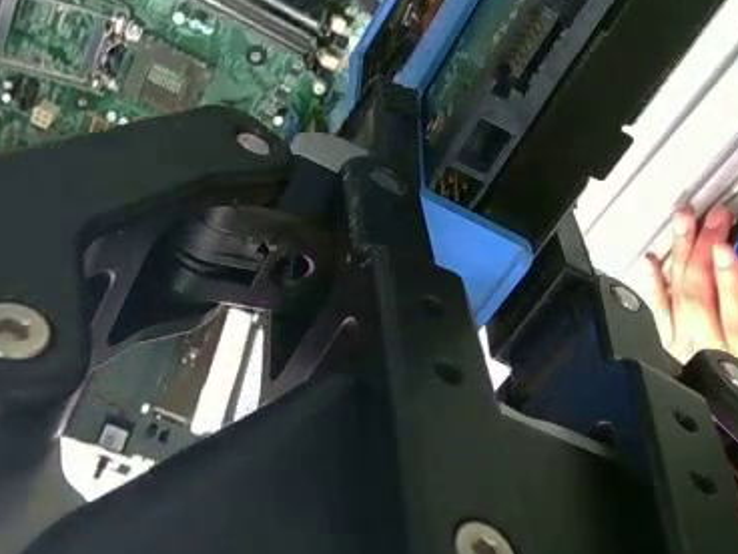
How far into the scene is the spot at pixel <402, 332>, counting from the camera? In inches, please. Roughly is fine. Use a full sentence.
The spot at pixel <402, 332> lies at roughly 3 in from the camera.

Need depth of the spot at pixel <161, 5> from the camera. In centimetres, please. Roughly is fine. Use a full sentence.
The spot at pixel <161, 5> lies at roughly 42 cm from the camera.

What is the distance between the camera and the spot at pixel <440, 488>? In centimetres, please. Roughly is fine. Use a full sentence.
From the lens, the spot at pixel <440, 488> is about 7 cm away.

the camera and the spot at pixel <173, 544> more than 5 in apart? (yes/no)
no

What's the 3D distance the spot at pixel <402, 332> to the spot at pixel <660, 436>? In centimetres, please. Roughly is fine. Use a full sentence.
A straight line from the spot at pixel <402, 332> to the spot at pixel <660, 436> would be 3 cm long.

